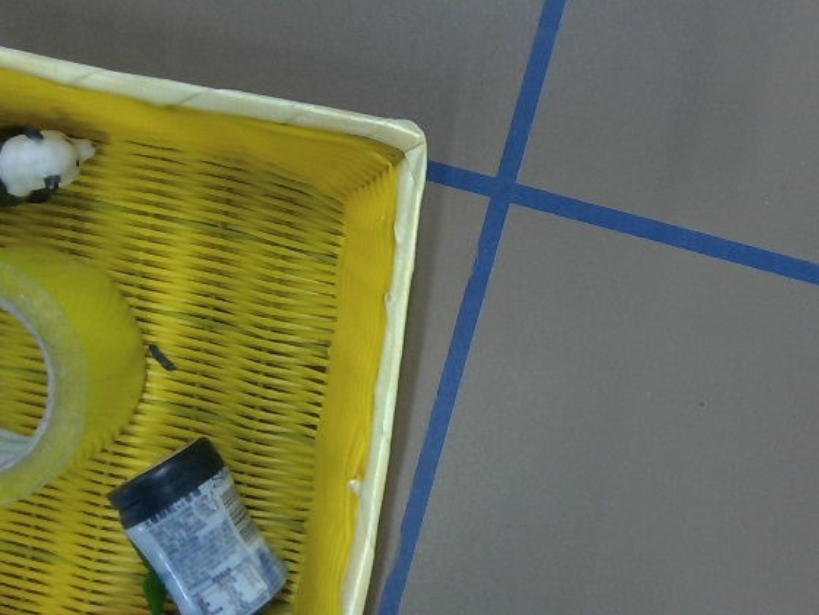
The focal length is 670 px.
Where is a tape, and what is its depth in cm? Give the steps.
Pixel: (69, 306)
Endpoints: (72, 258), (72, 464)
Span in the image = 464 - 258 = 206 px
True span: about 9.4 cm
Distance = focal length * true span / span in the image = 670 * 9.4 / 206 = 30.6 cm
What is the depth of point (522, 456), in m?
0.34
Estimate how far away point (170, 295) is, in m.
0.33
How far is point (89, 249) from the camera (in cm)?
32.8
